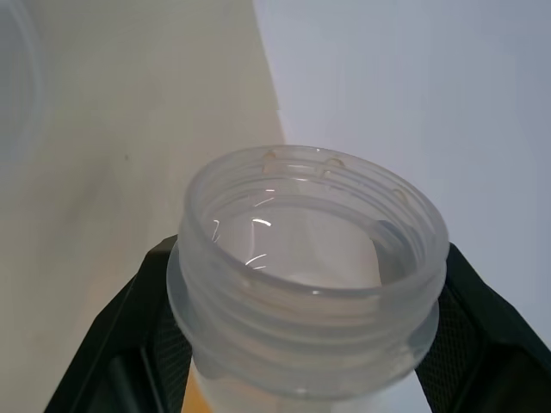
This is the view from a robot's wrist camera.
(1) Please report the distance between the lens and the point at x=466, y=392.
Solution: Approximately 64mm
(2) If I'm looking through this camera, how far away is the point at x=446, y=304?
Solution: Approximately 68mm
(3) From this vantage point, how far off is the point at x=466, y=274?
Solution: Approximately 70mm
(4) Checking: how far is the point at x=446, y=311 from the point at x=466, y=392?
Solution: Approximately 15mm
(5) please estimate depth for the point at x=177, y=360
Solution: Approximately 67mm
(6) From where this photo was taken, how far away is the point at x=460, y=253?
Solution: Approximately 74mm
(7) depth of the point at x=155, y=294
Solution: Approximately 63mm
